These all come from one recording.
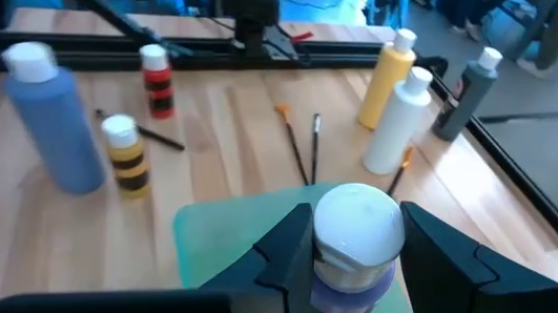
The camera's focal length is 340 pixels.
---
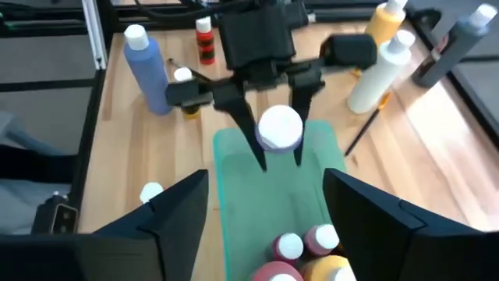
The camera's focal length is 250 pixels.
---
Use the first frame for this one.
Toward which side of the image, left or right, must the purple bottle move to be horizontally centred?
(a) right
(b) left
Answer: (a)
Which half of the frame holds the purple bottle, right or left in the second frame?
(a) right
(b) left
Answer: (b)
